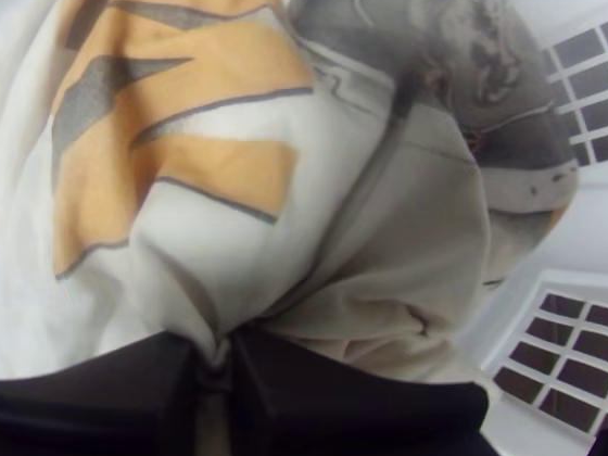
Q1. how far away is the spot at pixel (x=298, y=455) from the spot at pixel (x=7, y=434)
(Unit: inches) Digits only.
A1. 1.5

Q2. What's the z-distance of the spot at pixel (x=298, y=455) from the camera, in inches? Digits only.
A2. 1.6

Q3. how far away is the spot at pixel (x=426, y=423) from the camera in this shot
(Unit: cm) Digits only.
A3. 4.2

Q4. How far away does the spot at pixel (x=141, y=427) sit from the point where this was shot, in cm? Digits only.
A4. 3.4

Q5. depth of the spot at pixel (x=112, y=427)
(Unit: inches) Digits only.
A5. 1.3

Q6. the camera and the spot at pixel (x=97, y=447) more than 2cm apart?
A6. Yes.

